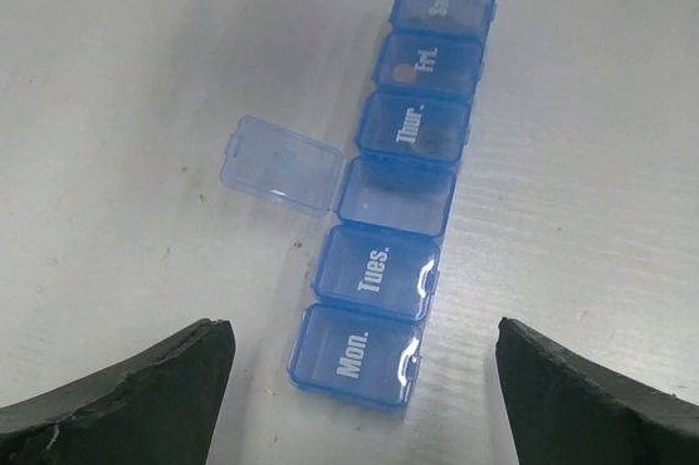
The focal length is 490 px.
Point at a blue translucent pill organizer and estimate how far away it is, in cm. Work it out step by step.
Position in the image: (416, 64)
Endpoints: (378, 58), (480, 72)
Size in pixels = √((480 − 378)² + (72 − 58)²) = 103 px
True size ≈ 4.0 cm
Distance = focal length × true size ÷ size in pixels = 490 × 4.0 ÷ 103 = 19.0 cm
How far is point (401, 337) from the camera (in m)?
0.154
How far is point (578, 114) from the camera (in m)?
0.197
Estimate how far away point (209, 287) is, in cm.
19.1
